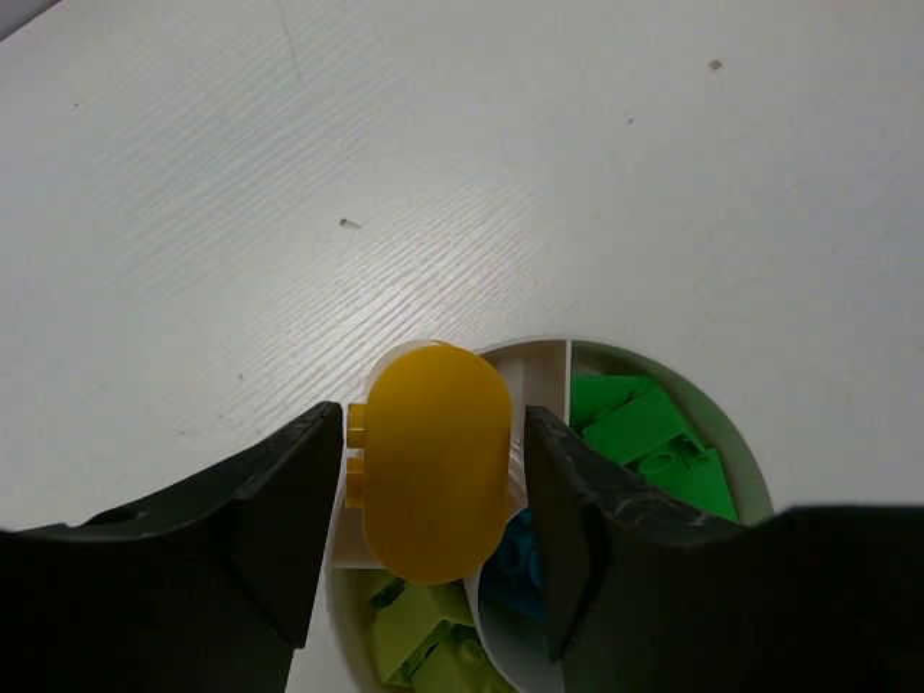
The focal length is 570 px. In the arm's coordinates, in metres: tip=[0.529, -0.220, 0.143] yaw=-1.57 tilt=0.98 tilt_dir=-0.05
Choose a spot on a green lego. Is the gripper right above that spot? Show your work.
Green lego: at (456, 667)
Spot straight below the gripper: (430, 415)
Error right in the picture ≈ 0.010 m
Error up in the picture ≈ -0.082 m
Picture right, in the arm's axes = (cos(yaw), sin(yaw)) = (cos(-1.57), sin(-1.57)) = (0.001, -1.000)
Picture up, in the arm's axes = (-sin(yaw), cos(yaw)) = (1.000, 0.001)
Move = error right × picture right + error up × picture up = 0.010 × (0.001, -1.000) + (-0.082) × (1.000, 0.001) = (-0.082, -0.010) m
New position = tip + move = (0.529, -0.220) + (-0.082, -0.010) = (0.447, -0.230) m
Length of the move = √((-0.082)² + (-0.010)²) = 0.083 m
Lined up (within 0.02 m)? 0.083 ≥ 0.02, so no
